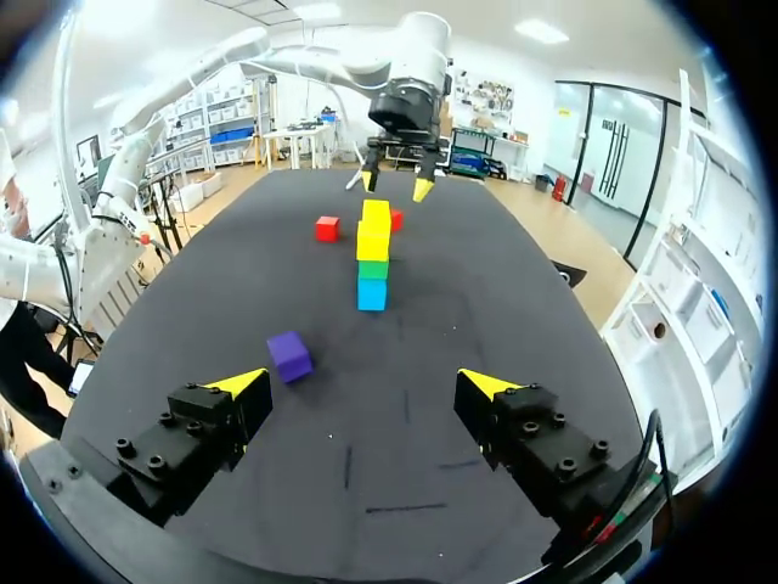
If the yellow cube near [371, 237] and the red cube near [328, 224] swapped places, would the yellow cube near [371, 237] look smaller to the camera afterward?
Options: no | yes
yes
If a depth image from this camera shows near things brighter, would the purple cube near [289, 355] appear brighter than the red cube near [328, 224]?
Options: yes | no
yes
